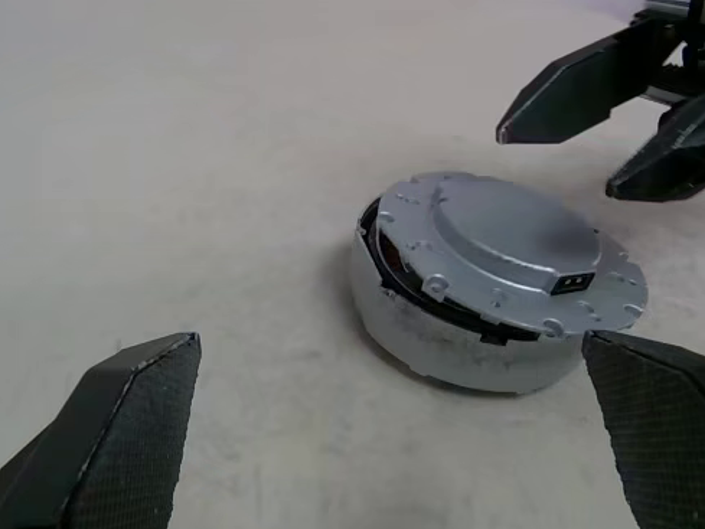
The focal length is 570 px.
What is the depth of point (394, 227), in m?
0.193
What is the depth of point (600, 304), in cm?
18.0
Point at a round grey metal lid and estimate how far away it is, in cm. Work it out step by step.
Position in the image: (490, 245)
Endpoints: (379, 203), (643, 307)
Apparent size = sqrt((643 - 379)^2 + (307 - 203)^2) = 284 px
Real size ≈ 9.4 cm
Distance from the camera = focal length * real size / apparent size = 570 * 9.4 / 284 = 18.9 cm
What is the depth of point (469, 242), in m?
0.183
